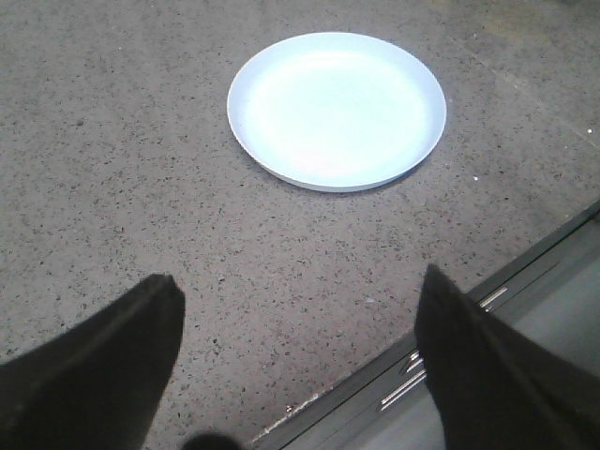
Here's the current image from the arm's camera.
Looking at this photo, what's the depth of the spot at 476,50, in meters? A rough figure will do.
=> 0.46 m
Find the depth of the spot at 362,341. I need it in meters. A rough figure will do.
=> 0.29 m
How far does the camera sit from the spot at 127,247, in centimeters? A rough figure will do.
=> 33 cm
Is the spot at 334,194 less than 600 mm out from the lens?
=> yes
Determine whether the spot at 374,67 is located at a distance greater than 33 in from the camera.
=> no
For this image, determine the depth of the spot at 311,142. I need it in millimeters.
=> 382 mm
